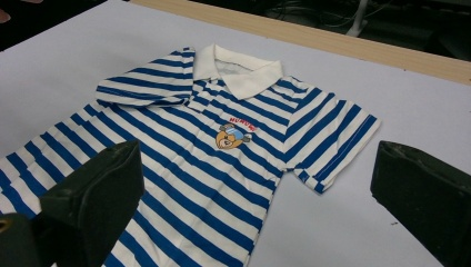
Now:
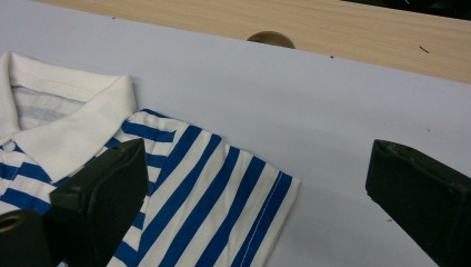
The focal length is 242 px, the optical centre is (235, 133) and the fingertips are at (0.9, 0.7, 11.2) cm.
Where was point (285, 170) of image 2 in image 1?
[372, 116]
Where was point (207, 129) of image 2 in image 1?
[325, 91]
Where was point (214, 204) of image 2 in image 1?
[330, 122]
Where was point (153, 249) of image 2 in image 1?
[294, 136]
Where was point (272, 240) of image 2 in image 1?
[364, 142]
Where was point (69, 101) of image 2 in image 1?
[245, 68]
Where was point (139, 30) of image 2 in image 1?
[283, 44]
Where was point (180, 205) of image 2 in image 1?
[309, 120]
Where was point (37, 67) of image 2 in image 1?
[227, 52]
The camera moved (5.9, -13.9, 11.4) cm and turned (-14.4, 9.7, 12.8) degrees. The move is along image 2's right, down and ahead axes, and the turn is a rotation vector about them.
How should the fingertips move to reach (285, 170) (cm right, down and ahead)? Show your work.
Match in image 1: (372, 116)
Lens distortion: small
Without the rotation = (372, 116) rotated by (14.4, -9.7, -12.8) degrees = (315, 31)
Disparity in y = 31 − 170 = -139 px
Pixels from centre = 31 − 133 = -102 px
Depth = (focal length × move down − pixels from centre × move ahead) ÷ disparity = (242 × (-13.9) − (-102) × 11.4) ÷ (-139) = (-3363.8 − (-1162.8)) ÷ (-139) = -2201 ÷ (-139) = 15.8 cm
Right of the camera = (x − centre x) × depth ÷ focal length = (285 − 235) × 15.8 ÷ 242 = 3.3 cm
Down from the camera = (y − centre y) × depth ÷ focal length = (170 − 133) × 15.8 ÷ 242 = 2.4 cm
Offset = (right, down, depth) − fingertips = (3.3, 2.4, 15.8) − (0.9, 0.7, 11.2) = (2.4, 1.7, 4.6) cm
Would closing now pinch that exact spot? no
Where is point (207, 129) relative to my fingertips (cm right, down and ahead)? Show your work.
Match in image 1: (325, 91)
Lens distortion: small
Without the rotation = (325, 91) rotated by (14.4, -9.7, -12.8) degrees = (268, 12)
Disparity in y = 12 − 129 = -117 px
Pixels from centre = 12 − 133 = -121 px
Depth = (focal length × move down − pixels from centre × move ahead) ÷ disparity = (242 × (-13.9) − (-121) × 11.4) ÷ (-117) = (-3363.8 − (-1379.4)) ÷ (-117) = -1984.4 ÷ (-117) = 17.0 cm
Right of the camera = (x − centre x) × depth ÷ focal length = (207 − 235) × 17.0 ÷ 242 = -2.0 cm
Down from the camera = (y − centre y) × depth ÷ focal length = (129 − 133) × 17.0 ÷ 242 = -0.3 cm
Offset = (right, down, depth) − fingertips = (-2.0, -0.3, 17.0) − (0.9, 0.7, 11.2) = (-2.9, -1.0, 5.8) cm
Would closing now pinch that exact spot? no
